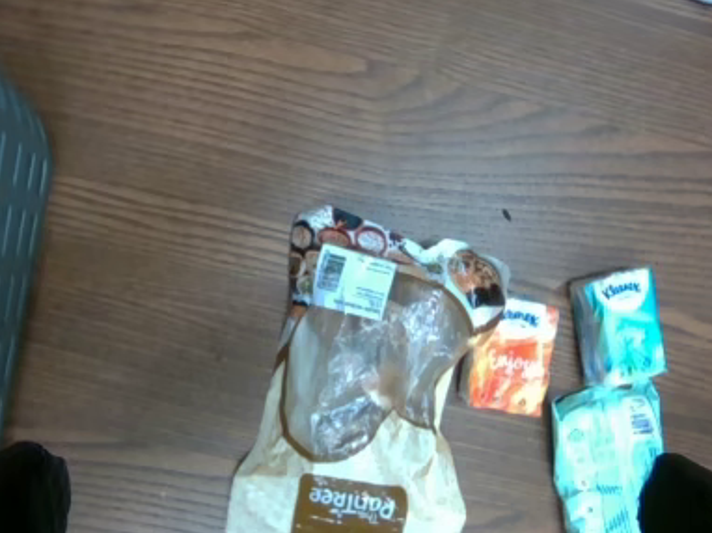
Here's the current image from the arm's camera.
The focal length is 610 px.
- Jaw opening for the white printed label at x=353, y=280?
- About 4.7 centimetres across.
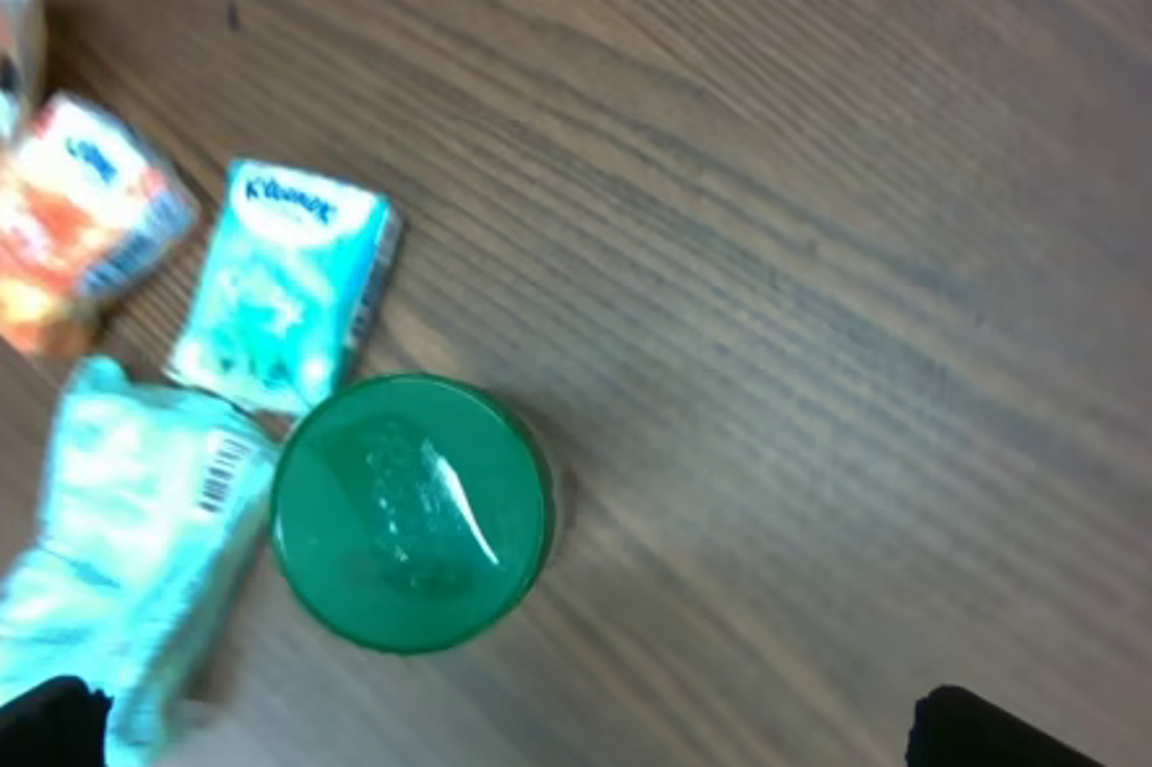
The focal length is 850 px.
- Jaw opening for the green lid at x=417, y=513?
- About 6.6 centimetres across.
